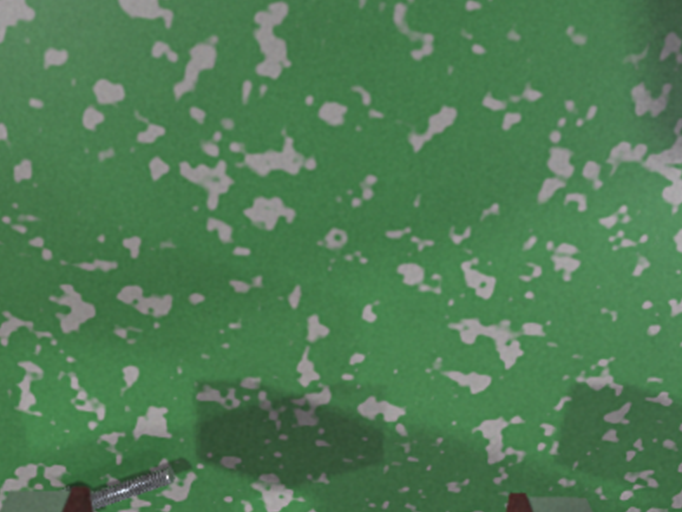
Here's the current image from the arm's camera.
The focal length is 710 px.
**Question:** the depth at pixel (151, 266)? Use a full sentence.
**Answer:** Measured from the camera, pixel (151, 266) is 4.3 inches away.

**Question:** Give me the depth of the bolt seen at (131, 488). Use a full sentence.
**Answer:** Along the camera's viewing axis, the bolt seen at (131, 488) is 4.9 inches out.

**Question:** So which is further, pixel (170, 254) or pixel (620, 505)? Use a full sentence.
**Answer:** In terms of distance to the camera, between pixel (170, 254) and pixel (620, 505) the larger belongs to pixel (620, 505).

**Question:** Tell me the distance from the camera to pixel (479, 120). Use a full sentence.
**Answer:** The picture puts pixel (479, 120) at a depth of 4.0 inches.

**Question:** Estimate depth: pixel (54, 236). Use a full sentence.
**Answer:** The distance from the camera to pixel (54, 236) is 4.2 inches.

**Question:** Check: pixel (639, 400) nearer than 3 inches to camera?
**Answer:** No.

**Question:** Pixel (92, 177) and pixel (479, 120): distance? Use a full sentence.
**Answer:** From pixel (92, 177) to pixel (479, 120) it is 2.2 inches.

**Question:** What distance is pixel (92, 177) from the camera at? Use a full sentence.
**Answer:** The range from the camera to pixel (92, 177) is 4.1 inches.

